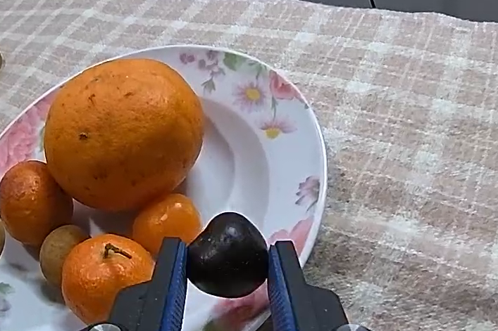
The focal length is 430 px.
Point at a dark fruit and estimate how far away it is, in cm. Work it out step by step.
Location: (228, 252)
Endpoints: (202, 290), (257, 229)
Apparent size = √((257 − 202)² + (290 − 229)²) = 82 px
Real size ≈ 2.4 cm
Depth = focal length × real size ÷ apparent size = 430 × 2.4 ÷ 82 = 12.6 cm
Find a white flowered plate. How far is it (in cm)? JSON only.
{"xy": [260, 166], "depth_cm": 18.8}
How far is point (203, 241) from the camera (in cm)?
12.1
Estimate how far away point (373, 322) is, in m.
0.146
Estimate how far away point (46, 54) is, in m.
0.335
